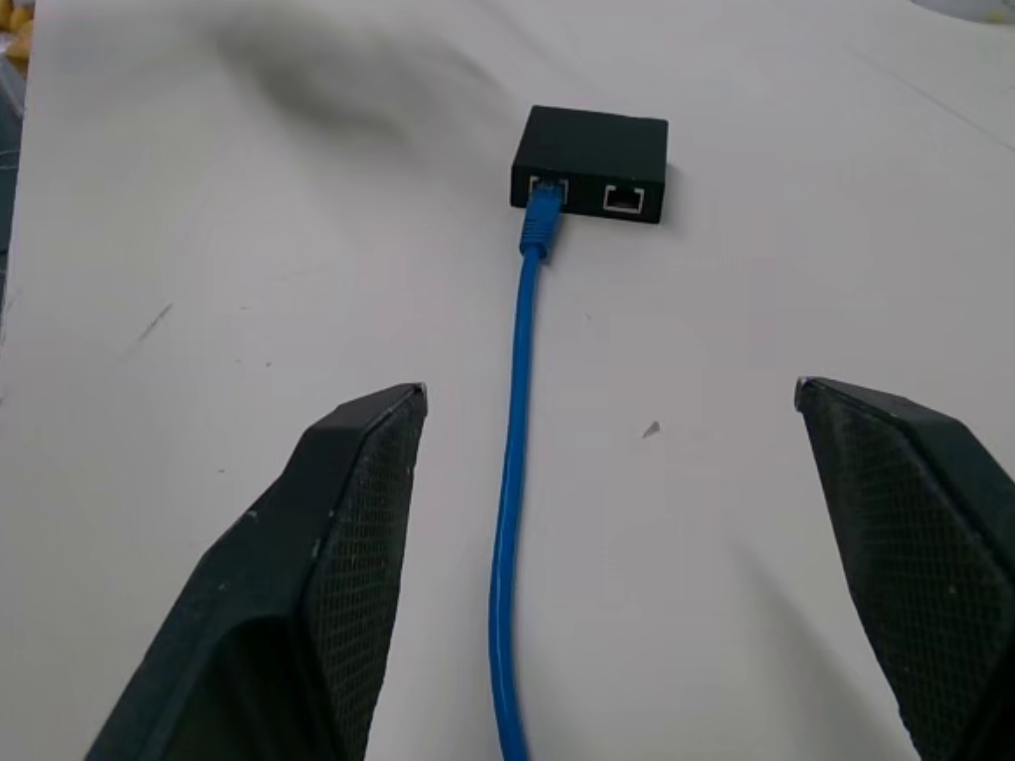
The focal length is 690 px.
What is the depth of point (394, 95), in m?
0.302
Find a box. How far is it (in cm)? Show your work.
Location: (592, 165)
Endpoints: (516, 155), (666, 172)
Size in pixels = √((666 - 516)² + (172 - 155)²) = 151 px
Physical size ≈ 5.4 cm
Depth = focal length · physical size / size in pixels = 690 · 5.4 / 151 = 24.7 cm
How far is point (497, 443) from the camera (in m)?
0.184
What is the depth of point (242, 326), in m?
0.209
